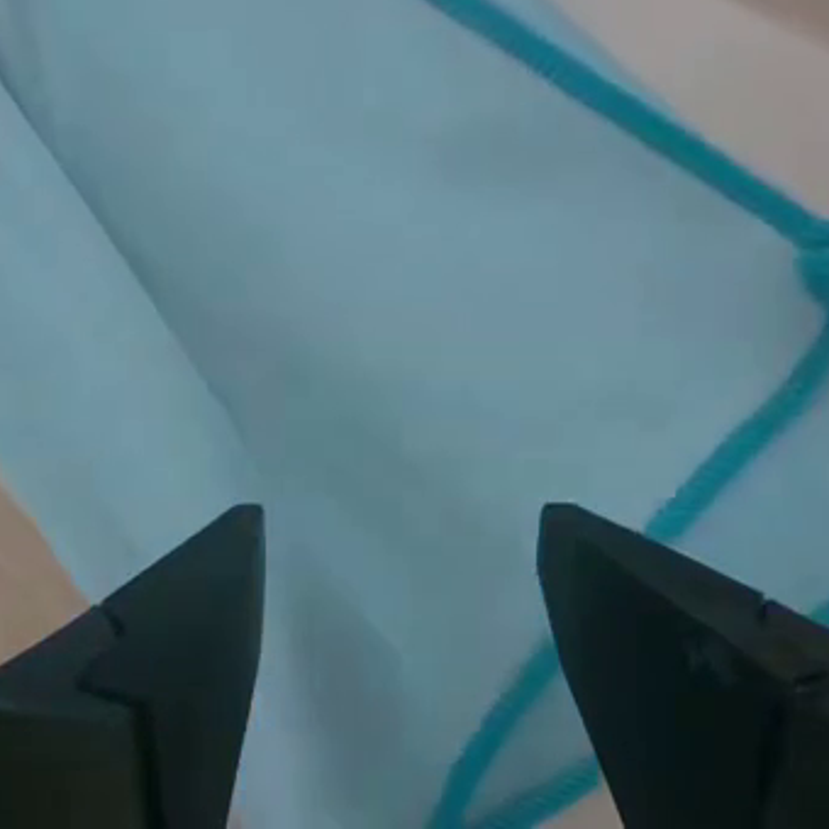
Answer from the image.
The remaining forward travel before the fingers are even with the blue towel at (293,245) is 8.8 cm.
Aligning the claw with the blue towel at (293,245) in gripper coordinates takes 1.9 cm to the left and 2.3 cm up.
